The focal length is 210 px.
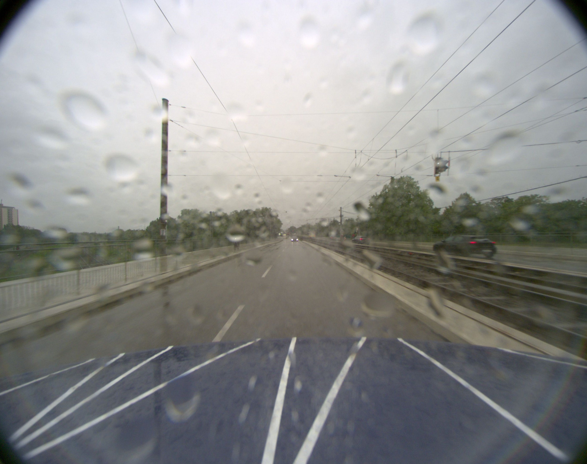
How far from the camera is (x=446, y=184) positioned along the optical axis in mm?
14097

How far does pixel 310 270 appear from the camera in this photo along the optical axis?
9318 millimetres

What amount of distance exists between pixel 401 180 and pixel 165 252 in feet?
147

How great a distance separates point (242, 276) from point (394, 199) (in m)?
44.1

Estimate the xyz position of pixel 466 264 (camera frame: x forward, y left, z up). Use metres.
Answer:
(9.58, -8.00, -1.38)

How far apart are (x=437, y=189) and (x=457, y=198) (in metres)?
47.8

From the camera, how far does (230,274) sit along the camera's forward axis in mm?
8987

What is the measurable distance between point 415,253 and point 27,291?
62.7ft

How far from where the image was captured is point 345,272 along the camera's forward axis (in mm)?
8447

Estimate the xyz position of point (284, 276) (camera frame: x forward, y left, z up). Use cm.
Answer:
(802, 41, -163)

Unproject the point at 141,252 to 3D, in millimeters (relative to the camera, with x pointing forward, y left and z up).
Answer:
(12260, 9112, -1103)

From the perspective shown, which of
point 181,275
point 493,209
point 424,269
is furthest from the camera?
point 493,209

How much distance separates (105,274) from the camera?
27.7ft

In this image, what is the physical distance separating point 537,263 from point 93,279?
20.6m

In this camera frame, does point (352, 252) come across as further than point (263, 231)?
No

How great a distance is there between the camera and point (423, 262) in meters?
10.4

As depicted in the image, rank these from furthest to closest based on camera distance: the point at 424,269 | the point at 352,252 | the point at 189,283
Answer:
the point at 352,252 → the point at 424,269 → the point at 189,283

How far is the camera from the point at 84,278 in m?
7.67

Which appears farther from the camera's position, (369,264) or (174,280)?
(369,264)

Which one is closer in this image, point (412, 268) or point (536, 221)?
point (412, 268)

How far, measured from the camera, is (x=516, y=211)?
42.3 metres

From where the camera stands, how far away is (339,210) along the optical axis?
54211 mm

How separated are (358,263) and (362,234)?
62839 millimetres
